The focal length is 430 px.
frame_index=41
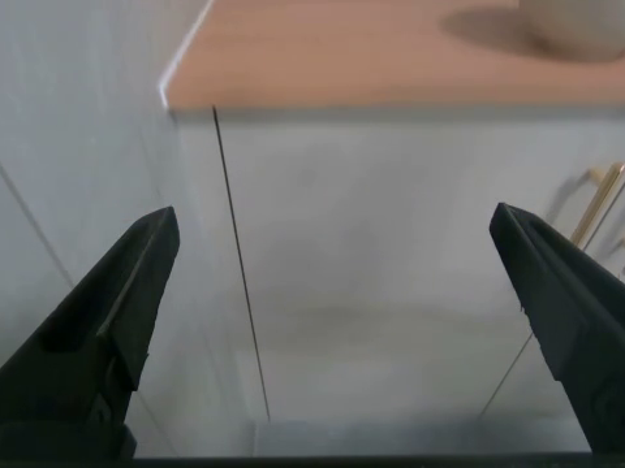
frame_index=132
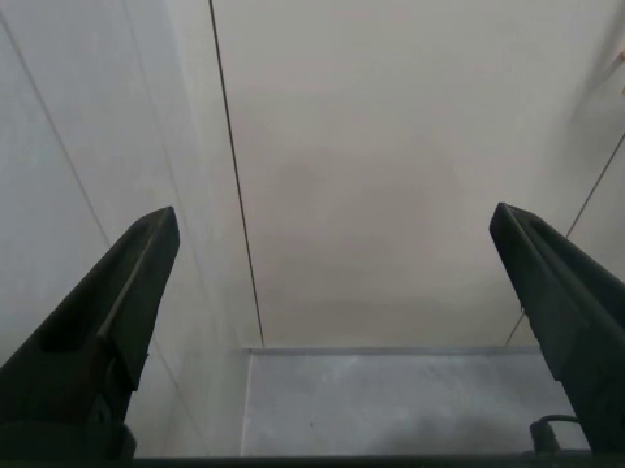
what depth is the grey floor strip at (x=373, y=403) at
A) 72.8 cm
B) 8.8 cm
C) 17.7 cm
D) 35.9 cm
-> A) 72.8 cm
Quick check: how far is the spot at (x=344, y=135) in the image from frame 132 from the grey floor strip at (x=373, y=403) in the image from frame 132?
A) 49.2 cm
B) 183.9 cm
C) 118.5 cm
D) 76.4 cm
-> A) 49.2 cm
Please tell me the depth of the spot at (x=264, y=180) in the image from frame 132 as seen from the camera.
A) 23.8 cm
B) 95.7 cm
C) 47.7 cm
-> C) 47.7 cm
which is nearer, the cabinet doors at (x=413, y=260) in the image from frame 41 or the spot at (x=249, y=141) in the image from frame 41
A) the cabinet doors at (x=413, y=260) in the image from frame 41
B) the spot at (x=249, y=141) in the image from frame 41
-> B) the spot at (x=249, y=141) in the image from frame 41
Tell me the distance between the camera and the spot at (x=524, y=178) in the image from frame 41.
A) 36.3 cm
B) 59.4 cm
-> A) 36.3 cm
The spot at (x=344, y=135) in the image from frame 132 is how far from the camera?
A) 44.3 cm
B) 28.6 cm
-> A) 44.3 cm
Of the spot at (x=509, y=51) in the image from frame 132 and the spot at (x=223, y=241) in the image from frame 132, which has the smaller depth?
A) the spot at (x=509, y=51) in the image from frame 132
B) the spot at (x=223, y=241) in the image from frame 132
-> A) the spot at (x=509, y=51) in the image from frame 132
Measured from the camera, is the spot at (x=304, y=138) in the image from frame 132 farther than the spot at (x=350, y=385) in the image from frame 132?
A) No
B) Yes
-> A) No
